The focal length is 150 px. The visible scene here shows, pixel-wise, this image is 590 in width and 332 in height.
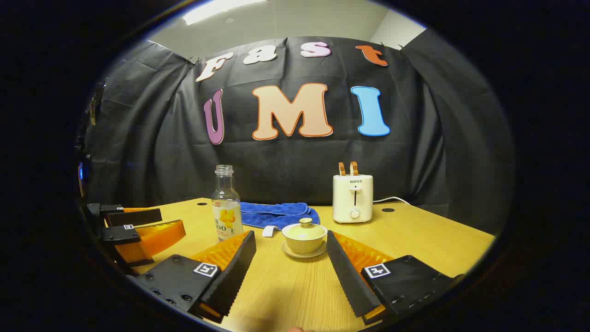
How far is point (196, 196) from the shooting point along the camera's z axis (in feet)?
2.415

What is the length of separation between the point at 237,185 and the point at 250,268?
586mm

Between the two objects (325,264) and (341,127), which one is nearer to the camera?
(325,264)

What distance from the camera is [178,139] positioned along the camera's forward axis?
0.690m

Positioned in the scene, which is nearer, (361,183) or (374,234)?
(374,234)

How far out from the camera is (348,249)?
0.340 feet

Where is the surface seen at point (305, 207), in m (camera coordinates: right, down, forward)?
(0.041, 0.170, 0.561)

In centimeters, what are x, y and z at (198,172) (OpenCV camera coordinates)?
(-56.6, 2.1, 73.4)

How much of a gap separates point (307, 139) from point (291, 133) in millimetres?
83

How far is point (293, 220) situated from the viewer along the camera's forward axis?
0.469 metres

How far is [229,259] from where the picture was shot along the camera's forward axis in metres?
0.084

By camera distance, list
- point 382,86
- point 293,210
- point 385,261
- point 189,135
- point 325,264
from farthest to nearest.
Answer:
point 189,135 > point 382,86 > point 293,210 > point 325,264 > point 385,261

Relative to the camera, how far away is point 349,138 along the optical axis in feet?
2.088

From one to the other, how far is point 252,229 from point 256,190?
0.353 metres

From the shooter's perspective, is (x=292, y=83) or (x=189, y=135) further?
(x=189, y=135)

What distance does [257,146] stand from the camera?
0.686 meters

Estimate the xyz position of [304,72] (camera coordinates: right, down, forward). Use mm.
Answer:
(52, -609, 653)

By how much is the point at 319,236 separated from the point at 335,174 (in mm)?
455

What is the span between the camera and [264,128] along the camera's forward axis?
665 mm

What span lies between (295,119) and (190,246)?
0.675m

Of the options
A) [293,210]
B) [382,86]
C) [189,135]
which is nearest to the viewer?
[293,210]

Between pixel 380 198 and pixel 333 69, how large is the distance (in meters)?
0.820

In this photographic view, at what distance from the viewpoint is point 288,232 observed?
0.869 ft
